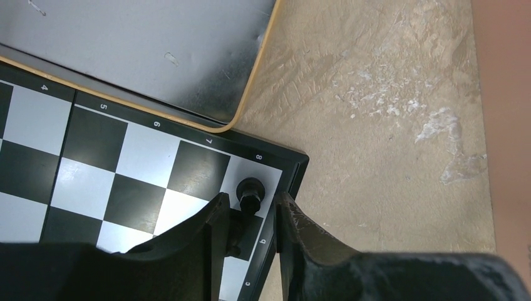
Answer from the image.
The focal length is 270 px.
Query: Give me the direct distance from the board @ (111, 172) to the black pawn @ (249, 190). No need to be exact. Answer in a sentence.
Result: Measured point to point, the board @ (111, 172) and the black pawn @ (249, 190) are 8 cm apart.
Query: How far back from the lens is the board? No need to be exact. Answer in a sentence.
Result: The board lies at roughly 16 cm from the camera.
